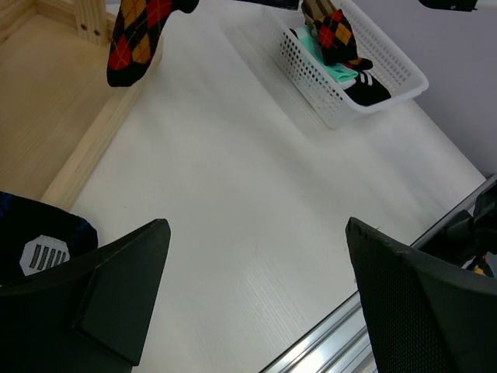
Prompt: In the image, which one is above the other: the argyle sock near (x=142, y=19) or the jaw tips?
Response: The argyle sock near (x=142, y=19) appears above the jaw tips in the image.

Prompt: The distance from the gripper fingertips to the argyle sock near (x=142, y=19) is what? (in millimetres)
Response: About 311 millimetres straight-line.

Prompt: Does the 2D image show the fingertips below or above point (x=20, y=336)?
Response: The fingertips appear above point (x=20, y=336) in the 2D image.

